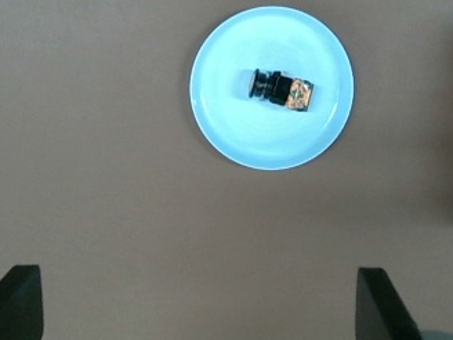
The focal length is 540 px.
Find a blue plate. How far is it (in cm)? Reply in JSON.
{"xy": [257, 133], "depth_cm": 62.6}
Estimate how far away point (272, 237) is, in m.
0.637
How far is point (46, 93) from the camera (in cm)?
61.6
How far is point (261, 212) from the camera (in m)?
0.635
